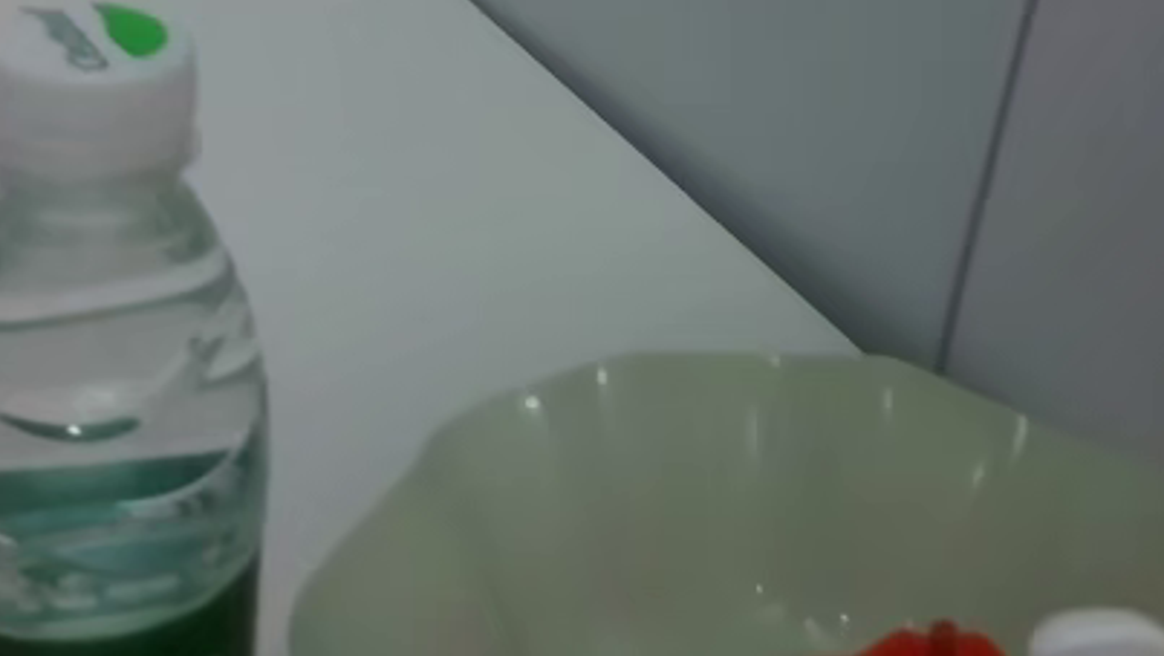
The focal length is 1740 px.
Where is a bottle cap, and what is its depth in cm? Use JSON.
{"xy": [82, 88], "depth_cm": 25.8}
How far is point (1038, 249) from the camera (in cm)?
49.5
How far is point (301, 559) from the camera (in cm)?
43.2
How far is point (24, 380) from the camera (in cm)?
27.7
